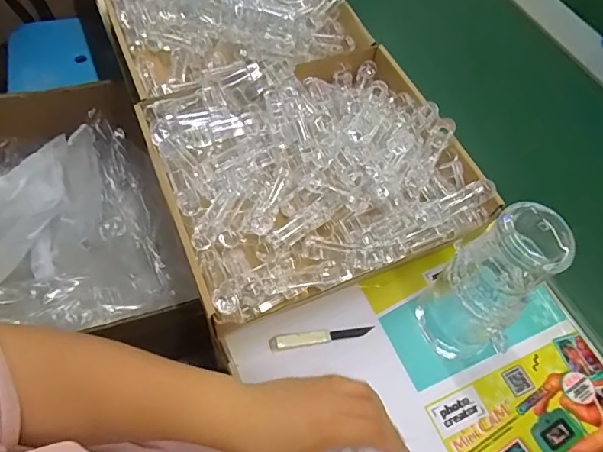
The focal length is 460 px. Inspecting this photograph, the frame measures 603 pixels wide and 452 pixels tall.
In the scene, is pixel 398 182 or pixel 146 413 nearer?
pixel 146 413

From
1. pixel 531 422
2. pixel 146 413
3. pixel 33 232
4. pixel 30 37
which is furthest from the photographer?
pixel 30 37

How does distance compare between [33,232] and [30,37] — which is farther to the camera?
[30,37]

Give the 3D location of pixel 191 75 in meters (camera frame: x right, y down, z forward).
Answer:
(-0.141, -0.193, 0.590)

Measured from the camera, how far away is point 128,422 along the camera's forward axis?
34.7 centimetres

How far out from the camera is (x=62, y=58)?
3.273 ft

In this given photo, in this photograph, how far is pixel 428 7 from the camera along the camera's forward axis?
44.22 inches

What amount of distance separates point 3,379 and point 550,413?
45.1cm

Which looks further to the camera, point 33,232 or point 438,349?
point 33,232

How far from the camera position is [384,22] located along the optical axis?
1.162 meters

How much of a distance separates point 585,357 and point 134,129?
2.468 feet

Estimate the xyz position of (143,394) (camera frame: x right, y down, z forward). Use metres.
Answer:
(-0.121, 0.129, 0.351)

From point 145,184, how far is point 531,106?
884 mm

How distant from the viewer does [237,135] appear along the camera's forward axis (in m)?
0.495

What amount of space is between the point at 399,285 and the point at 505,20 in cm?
85.5

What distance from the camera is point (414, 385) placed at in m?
0.426

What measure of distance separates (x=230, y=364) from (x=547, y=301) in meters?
0.330

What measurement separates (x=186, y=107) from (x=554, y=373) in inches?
17.98

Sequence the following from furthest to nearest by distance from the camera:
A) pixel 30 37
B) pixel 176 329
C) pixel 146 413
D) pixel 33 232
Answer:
1. pixel 30 37
2. pixel 33 232
3. pixel 176 329
4. pixel 146 413

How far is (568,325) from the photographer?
463 millimetres

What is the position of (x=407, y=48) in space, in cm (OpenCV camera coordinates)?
(27.7, -46.2, 119.1)

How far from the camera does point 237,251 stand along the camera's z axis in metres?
0.460

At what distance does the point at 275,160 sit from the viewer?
0.496 metres
